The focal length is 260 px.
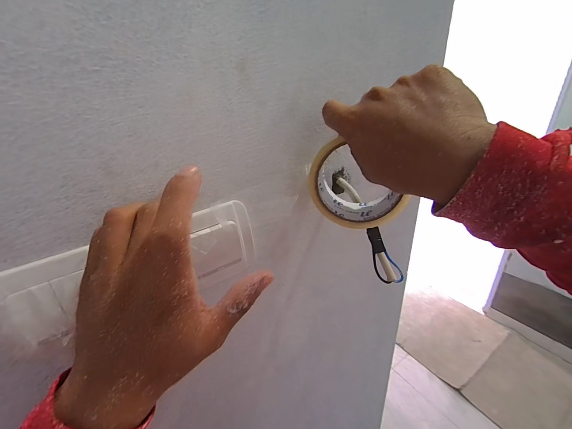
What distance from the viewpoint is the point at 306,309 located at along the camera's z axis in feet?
1.197

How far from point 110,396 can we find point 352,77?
12.91 inches

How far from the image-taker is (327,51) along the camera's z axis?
0.249 meters

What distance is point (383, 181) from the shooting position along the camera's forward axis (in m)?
0.210

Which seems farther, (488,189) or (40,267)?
(40,267)

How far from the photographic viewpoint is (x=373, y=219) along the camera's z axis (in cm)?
25.1

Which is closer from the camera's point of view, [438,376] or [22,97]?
[22,97]

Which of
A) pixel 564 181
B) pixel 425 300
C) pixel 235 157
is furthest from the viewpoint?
pixel 425 300

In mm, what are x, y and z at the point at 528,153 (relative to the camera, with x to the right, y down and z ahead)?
(131, -33, 142)

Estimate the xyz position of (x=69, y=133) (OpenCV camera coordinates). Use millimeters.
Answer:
(-140, -52, 169)

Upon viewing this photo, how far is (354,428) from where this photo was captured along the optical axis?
0.592 metres

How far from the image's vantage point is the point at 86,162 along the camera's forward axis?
0.180m

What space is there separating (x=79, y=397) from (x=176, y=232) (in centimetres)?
11.6

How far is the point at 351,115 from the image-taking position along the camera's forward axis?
19.9cm

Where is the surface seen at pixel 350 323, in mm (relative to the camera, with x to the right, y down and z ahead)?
(115, 193, 463)

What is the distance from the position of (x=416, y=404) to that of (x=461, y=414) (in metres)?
0.231

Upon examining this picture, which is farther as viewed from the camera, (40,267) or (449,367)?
(449,367)

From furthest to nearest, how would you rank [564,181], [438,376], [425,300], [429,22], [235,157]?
[425,300] → [438,376] → [429,22] → [235,157] → [564,181]

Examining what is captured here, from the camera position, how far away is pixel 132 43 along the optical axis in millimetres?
171

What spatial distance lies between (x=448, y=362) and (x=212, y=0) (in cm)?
214.4

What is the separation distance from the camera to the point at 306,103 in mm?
258

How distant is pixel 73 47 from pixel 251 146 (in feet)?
0.435

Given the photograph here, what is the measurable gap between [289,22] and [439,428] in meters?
1.968
